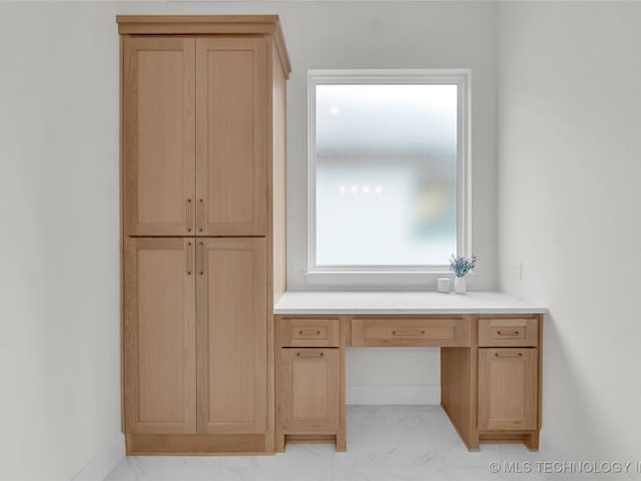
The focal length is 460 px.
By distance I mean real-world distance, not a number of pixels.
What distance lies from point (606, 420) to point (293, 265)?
1952 millimetres

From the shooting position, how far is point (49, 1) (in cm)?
191

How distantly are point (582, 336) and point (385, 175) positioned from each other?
1626 mm

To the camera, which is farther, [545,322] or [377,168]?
[377,168]

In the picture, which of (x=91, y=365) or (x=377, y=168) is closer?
(x=91, y=365)

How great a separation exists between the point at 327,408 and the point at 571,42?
2175 mm

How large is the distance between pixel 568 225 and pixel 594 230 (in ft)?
0.74

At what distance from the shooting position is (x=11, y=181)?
1.69 metres

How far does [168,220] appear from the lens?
97.0 inches

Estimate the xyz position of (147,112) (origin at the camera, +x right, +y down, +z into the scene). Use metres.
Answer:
(-0.91, -0.67, 2.45)

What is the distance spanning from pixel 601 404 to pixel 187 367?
195cm

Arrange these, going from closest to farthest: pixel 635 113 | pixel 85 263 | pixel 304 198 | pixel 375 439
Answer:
1. pixel 635 113
2. pixel 85 263
3. pixel 375 439
4. pixel 304 198

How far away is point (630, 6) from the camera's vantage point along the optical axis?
170 cm

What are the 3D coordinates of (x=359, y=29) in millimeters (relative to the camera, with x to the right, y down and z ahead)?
(266, -1414, 3097)

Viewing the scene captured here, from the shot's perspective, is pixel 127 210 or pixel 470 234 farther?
pixel 470 234

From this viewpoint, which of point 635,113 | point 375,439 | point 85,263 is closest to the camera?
point 635,113

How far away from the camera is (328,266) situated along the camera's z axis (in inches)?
126

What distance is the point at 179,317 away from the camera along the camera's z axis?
246 cm

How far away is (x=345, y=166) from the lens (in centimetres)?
321

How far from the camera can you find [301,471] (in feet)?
7.62

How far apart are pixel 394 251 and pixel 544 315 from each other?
109 centimetres

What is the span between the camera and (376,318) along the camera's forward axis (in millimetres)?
2468

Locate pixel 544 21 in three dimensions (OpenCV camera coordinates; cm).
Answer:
(118, -115, 239)
